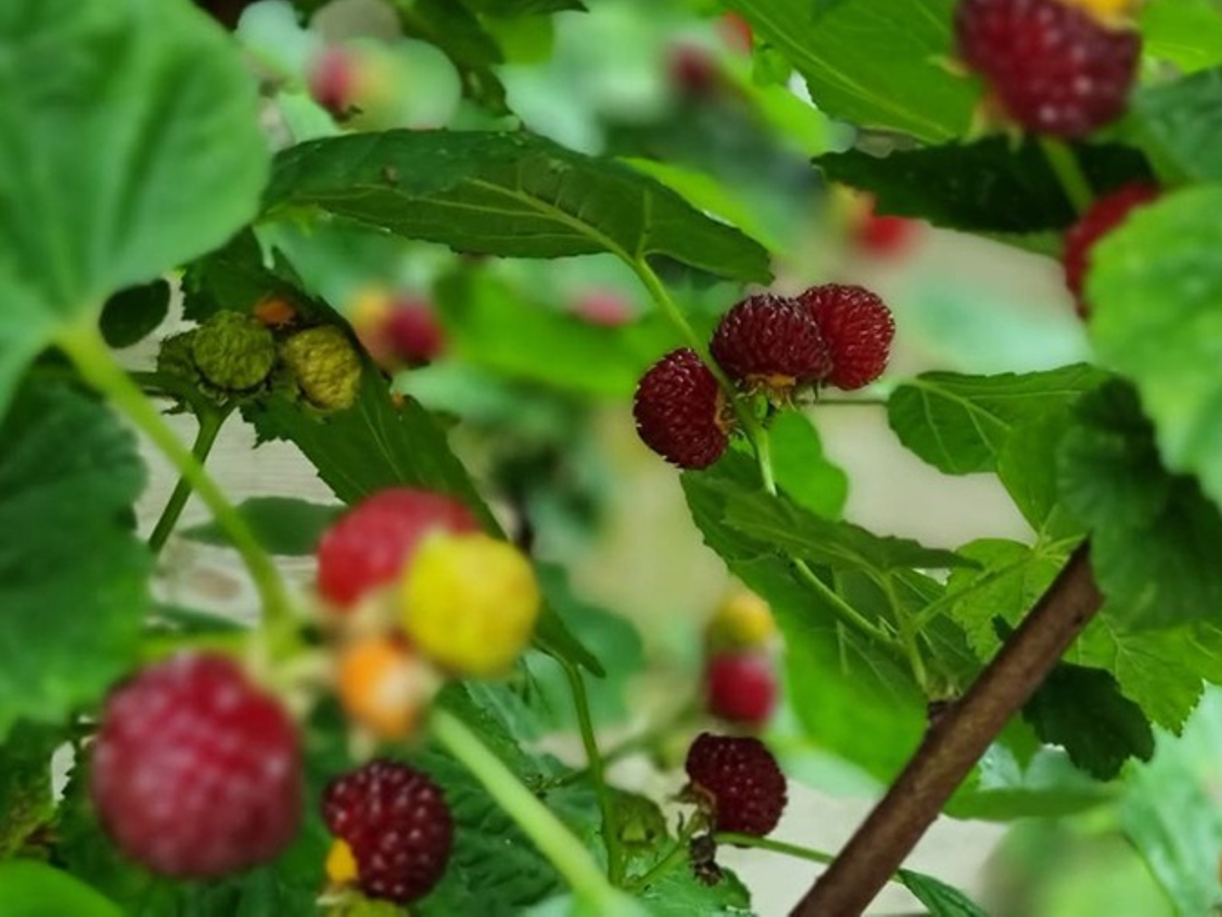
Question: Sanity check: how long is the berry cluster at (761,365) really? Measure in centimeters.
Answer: 4

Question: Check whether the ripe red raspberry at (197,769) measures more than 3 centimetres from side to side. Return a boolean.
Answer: False

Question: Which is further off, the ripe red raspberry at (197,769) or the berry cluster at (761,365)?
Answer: berry cluster

